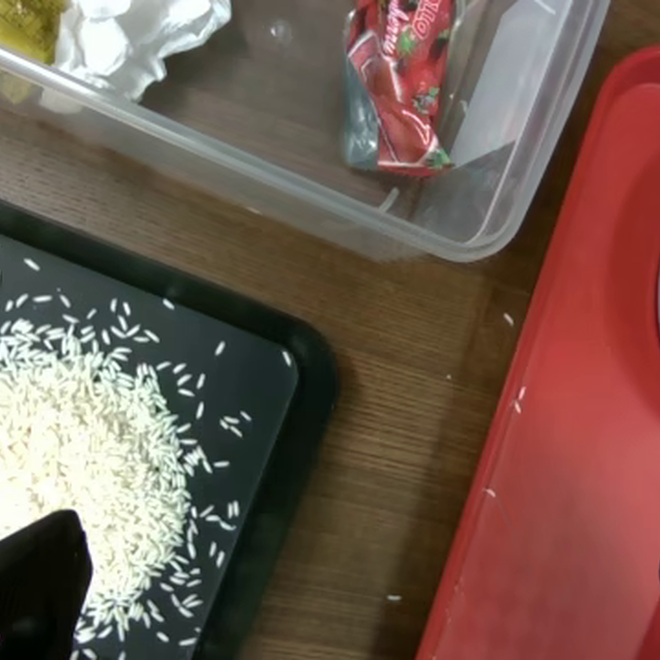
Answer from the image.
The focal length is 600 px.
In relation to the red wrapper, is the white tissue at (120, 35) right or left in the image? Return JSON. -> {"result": "left"}
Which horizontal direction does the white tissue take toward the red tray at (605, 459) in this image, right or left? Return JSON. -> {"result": "right"}
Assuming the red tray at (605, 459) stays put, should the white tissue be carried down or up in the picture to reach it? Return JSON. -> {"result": "down"}
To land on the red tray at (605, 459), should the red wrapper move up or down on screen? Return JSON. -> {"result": "down"}
